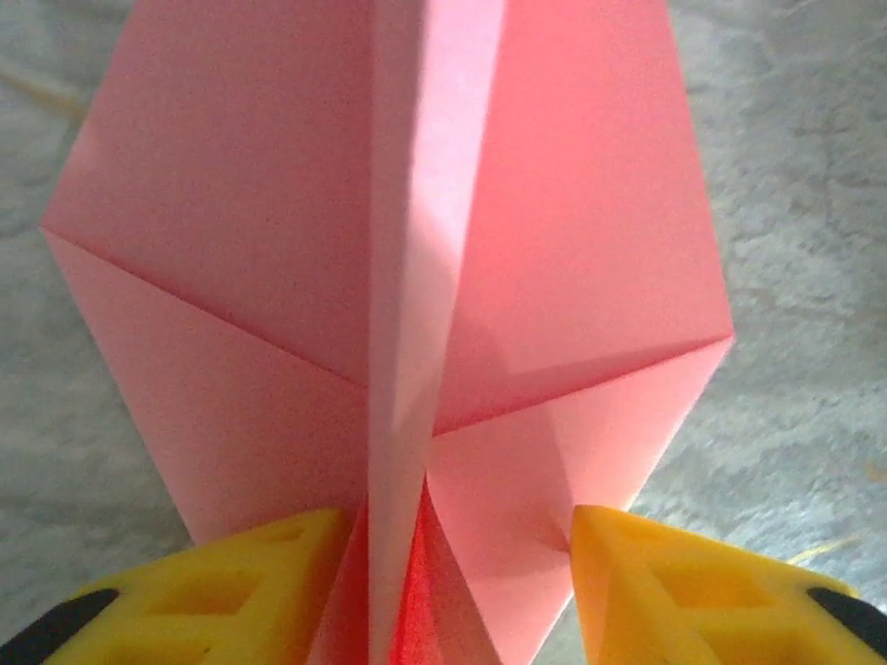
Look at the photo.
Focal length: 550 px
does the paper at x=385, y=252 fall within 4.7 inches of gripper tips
yes
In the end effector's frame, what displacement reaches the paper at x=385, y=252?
0.4 inches to the left; 1.8 inches up; 0.5 inches forward
